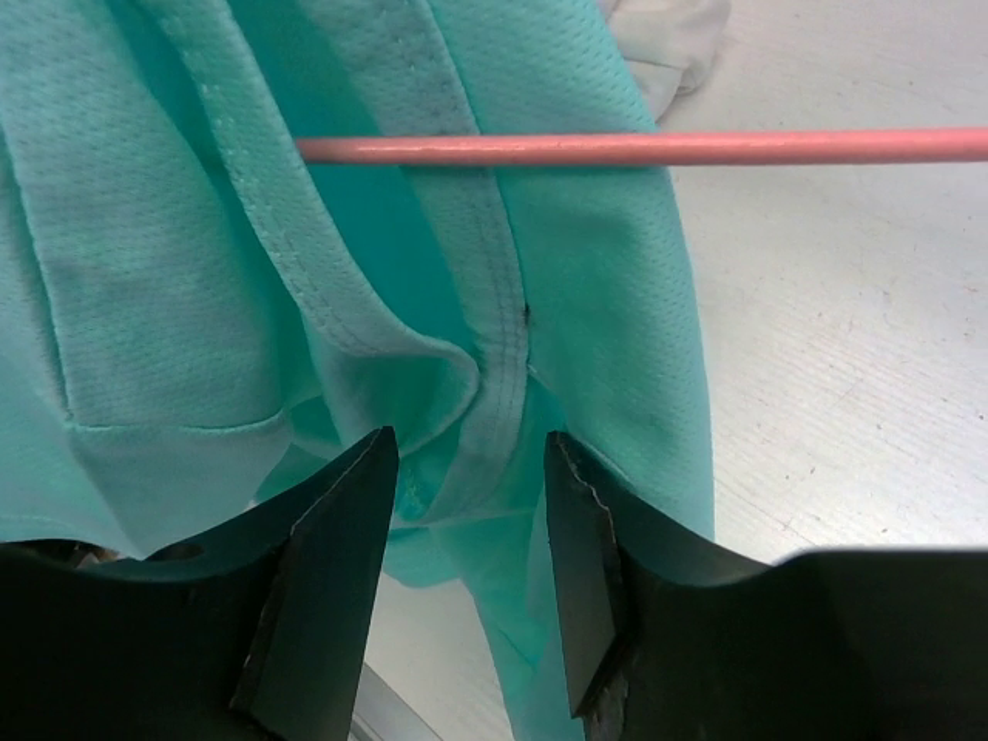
**Would the gripper have to move left or right to meet the white cloth near [667, 37]?**
right

**The white cloth near [667, 37] — how far ahead of the fingertips along the approach axis?**
around 0.233 m

